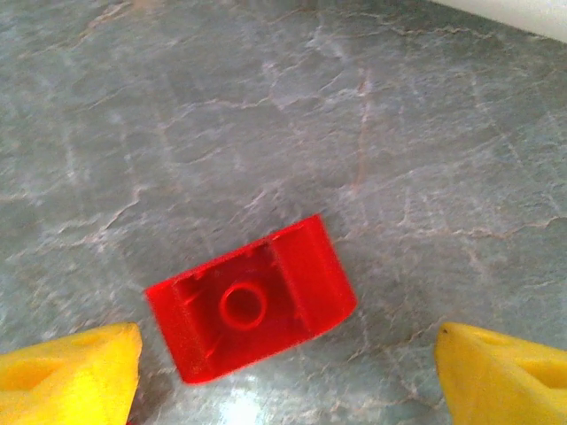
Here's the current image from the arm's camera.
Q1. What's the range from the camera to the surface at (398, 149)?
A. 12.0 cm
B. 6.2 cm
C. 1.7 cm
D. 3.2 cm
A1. A

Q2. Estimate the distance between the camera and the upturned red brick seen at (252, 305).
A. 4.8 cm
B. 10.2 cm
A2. B

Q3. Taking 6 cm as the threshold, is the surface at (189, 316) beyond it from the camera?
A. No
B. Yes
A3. B

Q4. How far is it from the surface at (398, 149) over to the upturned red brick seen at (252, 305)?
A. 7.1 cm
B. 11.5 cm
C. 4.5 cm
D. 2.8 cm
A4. A

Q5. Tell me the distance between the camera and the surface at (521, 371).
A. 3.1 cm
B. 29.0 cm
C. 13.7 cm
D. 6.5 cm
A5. D

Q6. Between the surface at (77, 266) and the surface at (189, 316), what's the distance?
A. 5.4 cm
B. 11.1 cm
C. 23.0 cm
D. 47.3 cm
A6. A

